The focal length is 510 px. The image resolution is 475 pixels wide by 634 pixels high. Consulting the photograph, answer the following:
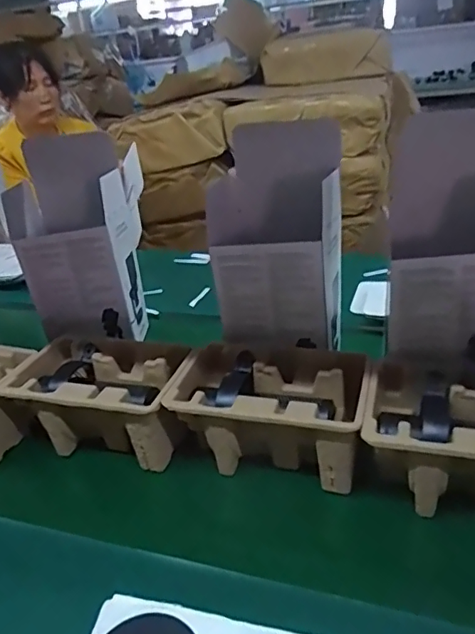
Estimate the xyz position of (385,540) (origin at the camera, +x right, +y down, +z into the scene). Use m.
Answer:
(0.178, 0.268, 0.613)

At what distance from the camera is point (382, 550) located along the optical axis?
0.621 metres

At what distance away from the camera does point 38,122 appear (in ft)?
5.307

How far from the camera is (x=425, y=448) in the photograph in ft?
1.589

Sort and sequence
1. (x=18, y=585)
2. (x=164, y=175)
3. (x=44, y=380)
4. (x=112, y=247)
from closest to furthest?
(x=18, y=585) < (x=44, y=380) < (x=112, y=247) < (x=164, y=175)

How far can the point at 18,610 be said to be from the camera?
522 mm

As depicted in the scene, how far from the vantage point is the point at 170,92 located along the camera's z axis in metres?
2.150

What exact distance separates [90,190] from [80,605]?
598 mm

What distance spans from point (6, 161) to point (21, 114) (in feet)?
0.491

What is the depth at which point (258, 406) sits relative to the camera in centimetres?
55.7

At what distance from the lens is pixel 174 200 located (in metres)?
1.955

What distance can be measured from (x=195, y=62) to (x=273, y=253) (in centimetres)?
223.0

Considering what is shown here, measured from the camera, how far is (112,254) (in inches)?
32.02

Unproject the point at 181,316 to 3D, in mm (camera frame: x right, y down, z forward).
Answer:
(-114, -1, 1030)

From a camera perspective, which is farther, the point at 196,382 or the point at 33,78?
the point at 33,78

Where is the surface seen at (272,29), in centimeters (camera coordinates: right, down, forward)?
(15.7, -129.5, 230.2)

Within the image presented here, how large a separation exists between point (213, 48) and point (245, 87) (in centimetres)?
42.4

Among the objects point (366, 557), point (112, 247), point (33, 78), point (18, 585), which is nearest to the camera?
point (18, 585)

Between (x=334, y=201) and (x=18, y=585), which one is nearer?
(x=18, y=585)

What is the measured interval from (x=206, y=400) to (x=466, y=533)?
33.7cm

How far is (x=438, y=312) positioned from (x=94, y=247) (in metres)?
0.517

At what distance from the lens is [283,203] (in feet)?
2.396

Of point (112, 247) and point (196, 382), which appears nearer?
point (196, 382)
